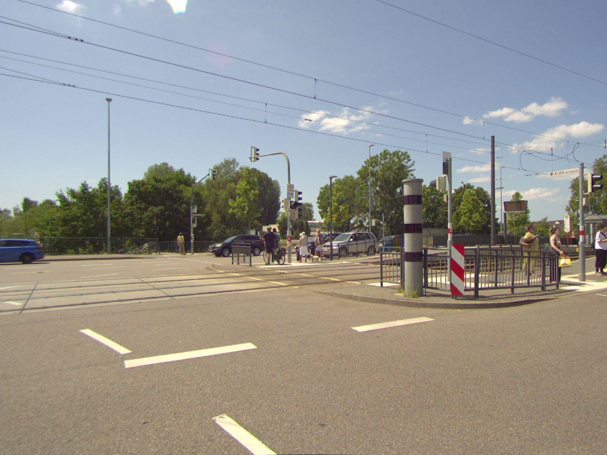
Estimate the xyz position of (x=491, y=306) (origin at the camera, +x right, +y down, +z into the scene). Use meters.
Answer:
(3.55, 1.44, 6.99)

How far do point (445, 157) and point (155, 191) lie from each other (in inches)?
2136

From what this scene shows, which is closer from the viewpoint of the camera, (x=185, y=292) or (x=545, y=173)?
(x=185, y=292)

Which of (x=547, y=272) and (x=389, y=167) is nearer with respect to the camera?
(x=547, y=272)

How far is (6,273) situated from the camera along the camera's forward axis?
1338cm

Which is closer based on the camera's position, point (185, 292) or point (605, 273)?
point (185, 292)

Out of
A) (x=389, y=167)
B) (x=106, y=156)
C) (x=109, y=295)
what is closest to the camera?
(x=109, y=295)

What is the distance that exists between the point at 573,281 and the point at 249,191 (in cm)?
3097

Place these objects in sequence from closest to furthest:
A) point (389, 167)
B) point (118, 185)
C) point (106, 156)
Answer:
point (106, 156) → point (118, 185) → point (389, 167)

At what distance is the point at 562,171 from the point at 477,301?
7370 mm

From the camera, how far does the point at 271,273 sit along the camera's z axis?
12180mm

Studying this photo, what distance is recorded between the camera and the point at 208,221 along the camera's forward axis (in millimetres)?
63446

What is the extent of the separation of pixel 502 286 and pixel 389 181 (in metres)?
61.1

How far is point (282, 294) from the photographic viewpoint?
8.27m

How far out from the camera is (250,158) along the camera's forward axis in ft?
74.7

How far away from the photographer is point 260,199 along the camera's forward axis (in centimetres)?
6696

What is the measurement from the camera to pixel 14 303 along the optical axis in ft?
23.6

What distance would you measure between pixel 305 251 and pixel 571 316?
14020 mm

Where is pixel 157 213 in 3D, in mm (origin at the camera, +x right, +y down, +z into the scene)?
(-22272, -2106, 57425)

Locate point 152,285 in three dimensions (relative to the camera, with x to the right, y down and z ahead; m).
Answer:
(-3.79, 1.40, 9.45)

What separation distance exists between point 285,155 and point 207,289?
11118 mm

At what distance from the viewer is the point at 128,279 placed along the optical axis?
10.9m

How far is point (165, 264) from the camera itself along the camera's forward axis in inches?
661
